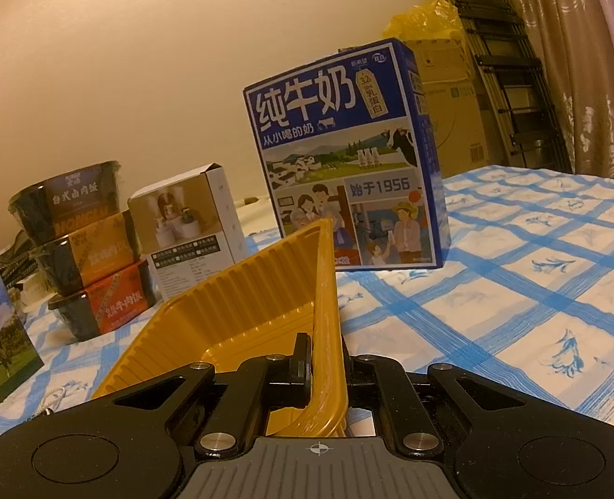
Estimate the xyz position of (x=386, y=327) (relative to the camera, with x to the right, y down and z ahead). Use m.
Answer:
(0.074, 0.073, 0.311)

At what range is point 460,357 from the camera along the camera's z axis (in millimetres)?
237

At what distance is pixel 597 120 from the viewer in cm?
107.0

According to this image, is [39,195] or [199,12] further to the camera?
[199,12]

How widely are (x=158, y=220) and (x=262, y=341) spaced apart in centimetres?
27.5

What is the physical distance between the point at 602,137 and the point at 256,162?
155.9cm

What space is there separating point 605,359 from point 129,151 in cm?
137.6

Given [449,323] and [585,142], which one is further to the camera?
[585,142]

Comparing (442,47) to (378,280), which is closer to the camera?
(378,280)

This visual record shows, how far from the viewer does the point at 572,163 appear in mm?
1325

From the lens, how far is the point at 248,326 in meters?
0.324

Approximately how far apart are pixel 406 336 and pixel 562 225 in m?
0.325

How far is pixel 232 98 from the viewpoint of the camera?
118.5 cm

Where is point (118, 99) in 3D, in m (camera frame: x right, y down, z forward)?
(-0.711, -0.567, 1.072)

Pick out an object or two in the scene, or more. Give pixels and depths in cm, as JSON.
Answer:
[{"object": "ribbed yellow plastic tray", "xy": [236, 304], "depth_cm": 32.1}, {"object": "glossy printed cardboard milk carton", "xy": [346, 161], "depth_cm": 40.9}, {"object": "counter", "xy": [550, 272], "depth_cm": 30.3}]

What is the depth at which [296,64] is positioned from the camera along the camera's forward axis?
3.951 ft

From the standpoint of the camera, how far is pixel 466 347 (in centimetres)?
24.6

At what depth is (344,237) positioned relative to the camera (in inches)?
17.67
